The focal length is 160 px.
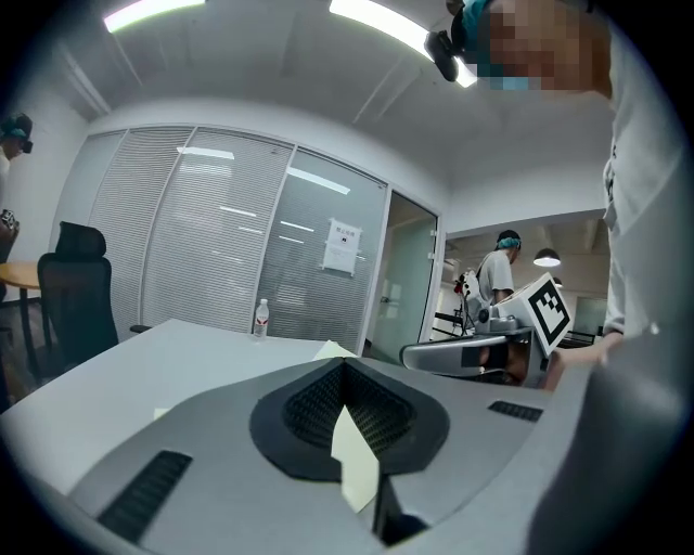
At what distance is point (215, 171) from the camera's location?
1.05 metres

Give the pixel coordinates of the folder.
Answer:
(355, 461)

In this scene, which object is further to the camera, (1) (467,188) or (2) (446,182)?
(2) (446,182)

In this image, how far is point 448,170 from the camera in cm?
217.2

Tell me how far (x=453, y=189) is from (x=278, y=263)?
8.812 feet

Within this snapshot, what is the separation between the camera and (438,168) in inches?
81.74

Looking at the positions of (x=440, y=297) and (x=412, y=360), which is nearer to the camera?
(x=412, y=360)

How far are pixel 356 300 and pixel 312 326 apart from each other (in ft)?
1.58

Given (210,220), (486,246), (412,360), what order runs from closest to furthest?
(412,360), (210,220), (486,246)

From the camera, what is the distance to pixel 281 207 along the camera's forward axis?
1.30 meters

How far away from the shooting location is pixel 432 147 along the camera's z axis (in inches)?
80.30

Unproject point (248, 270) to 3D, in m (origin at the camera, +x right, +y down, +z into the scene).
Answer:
(-0.781, -0.060, 1.208)

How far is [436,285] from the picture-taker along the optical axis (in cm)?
193.0

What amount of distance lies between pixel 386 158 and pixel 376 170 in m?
0.28

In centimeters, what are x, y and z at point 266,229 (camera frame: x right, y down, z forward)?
(-65.8, -40.5, 125.0)

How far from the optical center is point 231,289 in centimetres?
115.9

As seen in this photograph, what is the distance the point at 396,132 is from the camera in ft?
5.81

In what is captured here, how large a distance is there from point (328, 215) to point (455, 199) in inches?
78.36
